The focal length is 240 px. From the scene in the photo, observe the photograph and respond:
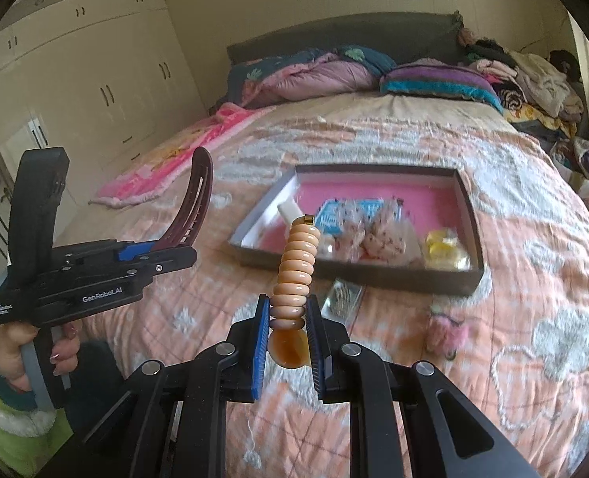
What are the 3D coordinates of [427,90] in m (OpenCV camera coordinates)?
(0.624, -0.694, 0.852)

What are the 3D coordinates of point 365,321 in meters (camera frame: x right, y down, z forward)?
(0.072, 0.083, 0.229)

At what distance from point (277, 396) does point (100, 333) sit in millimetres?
350

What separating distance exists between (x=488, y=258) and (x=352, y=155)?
1.191 feet

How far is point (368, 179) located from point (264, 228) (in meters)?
0.198

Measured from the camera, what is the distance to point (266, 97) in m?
1.249

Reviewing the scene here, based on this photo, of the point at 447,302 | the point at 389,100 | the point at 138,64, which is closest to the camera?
the point at 447,302

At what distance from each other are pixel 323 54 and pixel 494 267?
1463mm

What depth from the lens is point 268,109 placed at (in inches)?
47.04

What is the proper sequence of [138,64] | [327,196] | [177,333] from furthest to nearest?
[138,64] > [327,196] > [177,333]

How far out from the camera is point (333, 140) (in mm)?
589

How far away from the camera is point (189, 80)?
2.305 m

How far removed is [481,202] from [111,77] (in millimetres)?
2802

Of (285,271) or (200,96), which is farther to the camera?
(200,96)

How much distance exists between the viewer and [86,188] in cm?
154.8

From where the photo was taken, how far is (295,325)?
0.353 feet

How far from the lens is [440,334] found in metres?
0.170

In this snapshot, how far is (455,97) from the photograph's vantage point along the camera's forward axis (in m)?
0.801

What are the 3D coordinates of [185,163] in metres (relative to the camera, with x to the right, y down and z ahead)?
(-0.385, -0.268, 0.772)

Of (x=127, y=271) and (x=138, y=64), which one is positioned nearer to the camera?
(x=127, y=271)

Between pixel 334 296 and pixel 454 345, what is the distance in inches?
5.04

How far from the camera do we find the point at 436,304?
0.215m

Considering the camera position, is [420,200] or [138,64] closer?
[420,200]
